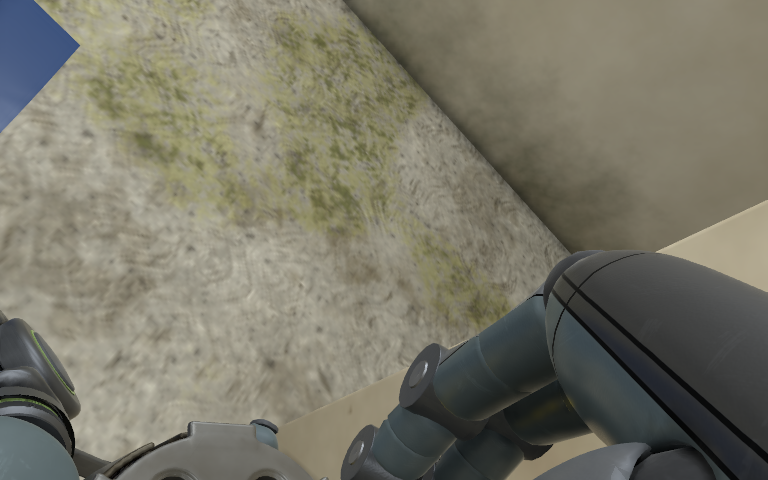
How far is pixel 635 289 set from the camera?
4.49 inches

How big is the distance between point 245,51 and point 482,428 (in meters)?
1.114

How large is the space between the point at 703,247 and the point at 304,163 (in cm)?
87.8

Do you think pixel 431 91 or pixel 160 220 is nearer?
pixel 160 220

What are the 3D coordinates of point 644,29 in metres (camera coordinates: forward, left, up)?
(1.302, -0.467, 0.377)

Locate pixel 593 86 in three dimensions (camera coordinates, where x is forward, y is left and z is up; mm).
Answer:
(1396, -402, 295)

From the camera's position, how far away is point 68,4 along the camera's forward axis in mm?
1002

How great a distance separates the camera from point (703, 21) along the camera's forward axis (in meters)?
1.260

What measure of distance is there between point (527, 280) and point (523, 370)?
134.7 centimetres

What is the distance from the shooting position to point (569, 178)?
5.028 feet

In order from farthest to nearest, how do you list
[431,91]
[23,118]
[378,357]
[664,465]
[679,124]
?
[431,91] > [679,124] > [378,357] > [23,118] > [664,465]

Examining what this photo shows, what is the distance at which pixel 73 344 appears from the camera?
2.634 ft

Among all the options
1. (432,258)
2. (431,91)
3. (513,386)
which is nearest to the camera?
(513,386)

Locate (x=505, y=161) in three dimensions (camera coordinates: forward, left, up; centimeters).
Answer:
(156.1, -26.1, 16.9)

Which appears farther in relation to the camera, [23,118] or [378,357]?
[378,357]

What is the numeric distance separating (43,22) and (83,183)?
0.240 metres

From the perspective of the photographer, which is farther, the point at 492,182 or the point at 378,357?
the point at 492,182

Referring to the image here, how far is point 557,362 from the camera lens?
12.4 cm

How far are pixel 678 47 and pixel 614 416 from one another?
134.7 cm

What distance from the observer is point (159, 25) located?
1.100 meters

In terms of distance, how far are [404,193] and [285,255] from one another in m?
0.334

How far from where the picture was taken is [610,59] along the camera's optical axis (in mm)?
1355

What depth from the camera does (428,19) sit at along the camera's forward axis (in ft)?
4.694
